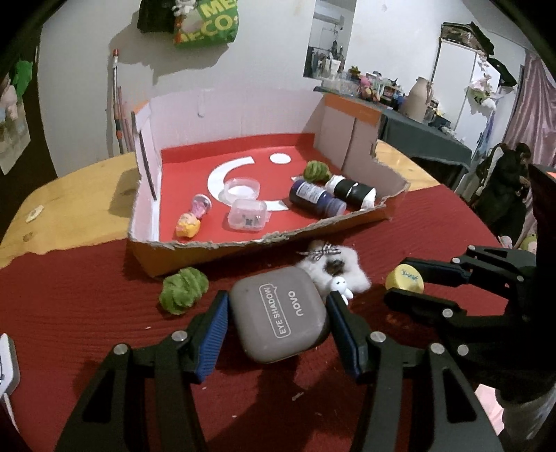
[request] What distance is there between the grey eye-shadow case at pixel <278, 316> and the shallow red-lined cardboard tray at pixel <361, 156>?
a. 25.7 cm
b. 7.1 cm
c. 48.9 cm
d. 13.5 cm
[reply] a
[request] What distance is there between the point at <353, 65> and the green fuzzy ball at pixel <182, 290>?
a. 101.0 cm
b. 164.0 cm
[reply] b
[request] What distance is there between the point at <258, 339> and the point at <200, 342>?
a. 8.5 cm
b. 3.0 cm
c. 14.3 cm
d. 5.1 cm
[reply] b
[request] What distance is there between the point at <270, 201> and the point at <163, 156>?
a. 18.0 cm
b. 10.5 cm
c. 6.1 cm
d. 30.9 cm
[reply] a
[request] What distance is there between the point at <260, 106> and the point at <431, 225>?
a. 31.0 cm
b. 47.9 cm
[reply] a
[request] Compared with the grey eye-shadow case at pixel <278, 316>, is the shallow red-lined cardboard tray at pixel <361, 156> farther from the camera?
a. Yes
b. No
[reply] a
